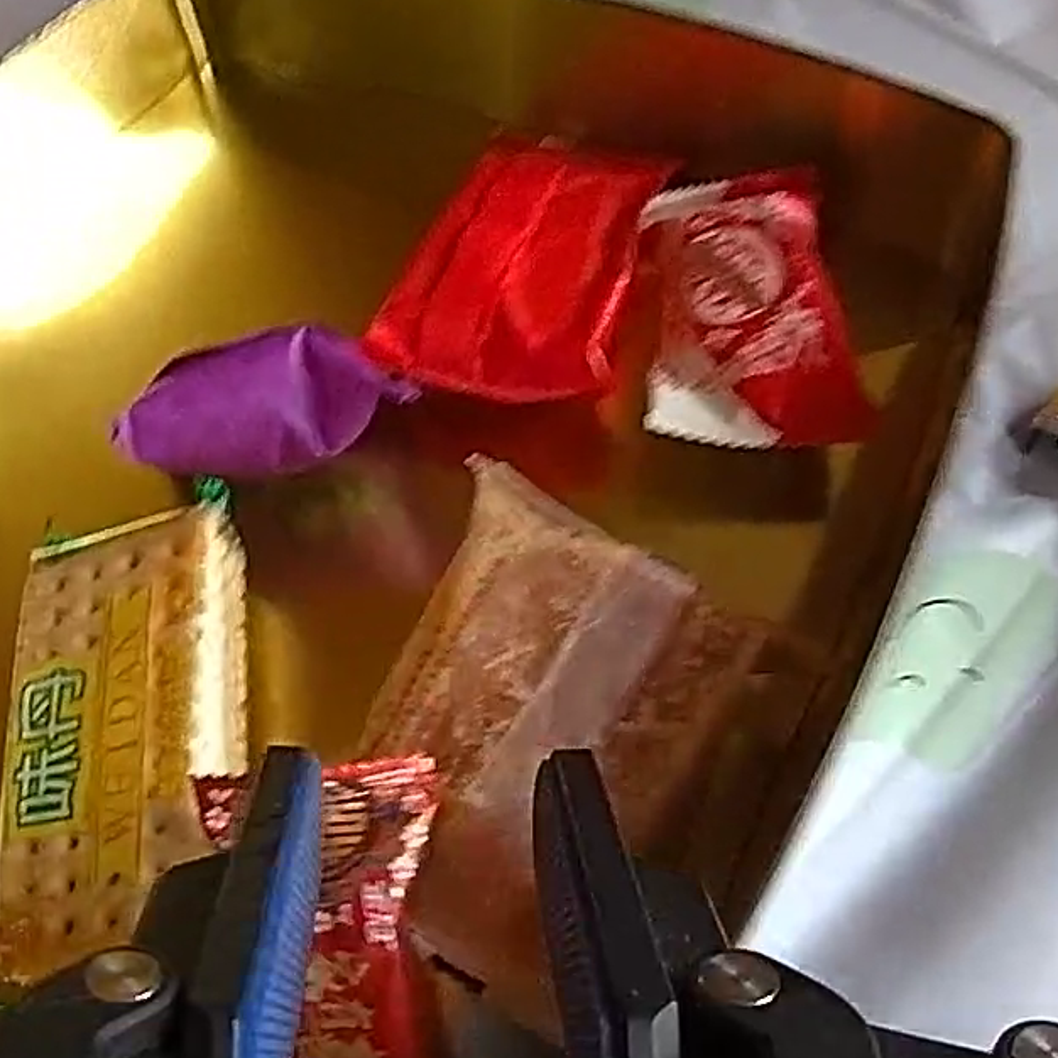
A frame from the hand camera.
[request] What would the purple packet measure tip to tip? Tell me briefly.
[reply] 53 mm, roughly.
[request] gripper aperture needed for the purple packet? Tell me briefly.
[reply] It's about 26 mm across.
[request] Between the red candy at [509, 298] and the purple packet, which is further from where the shot was taken? Tell me briefly.
[reply] The red candy, it's more distant.
[request] Determine the distance from the red candy at [509, 298] to the purple packet at [264, 404]. Tell me briefly.
[reply] Somewhere around 72 mm.
